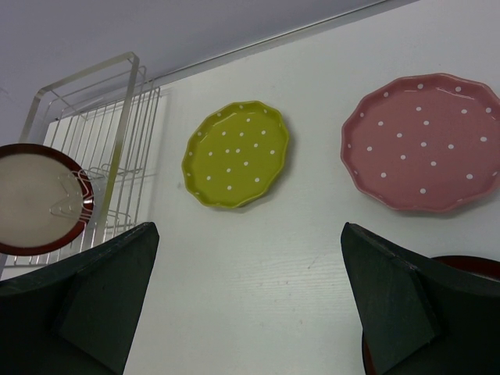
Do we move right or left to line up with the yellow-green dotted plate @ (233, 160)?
left
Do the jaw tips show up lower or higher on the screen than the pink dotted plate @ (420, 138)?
lower
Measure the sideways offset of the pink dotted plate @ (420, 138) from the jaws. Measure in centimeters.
right: 22.3 centimeters
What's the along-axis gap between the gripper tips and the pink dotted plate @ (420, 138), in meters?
0.225 meters
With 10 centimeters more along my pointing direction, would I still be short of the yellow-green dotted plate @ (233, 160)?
yes
